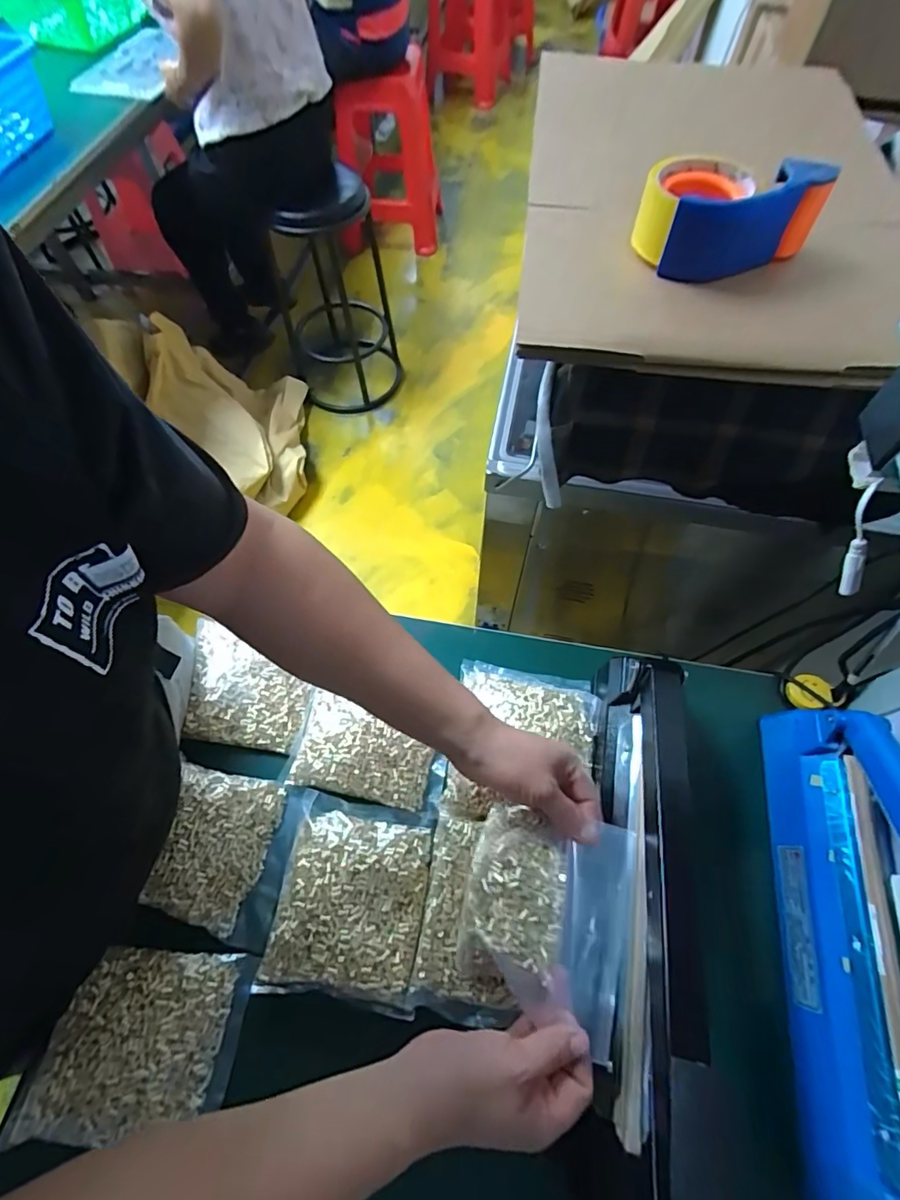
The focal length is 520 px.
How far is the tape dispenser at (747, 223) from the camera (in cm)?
44.5
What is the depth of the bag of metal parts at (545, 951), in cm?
43.2
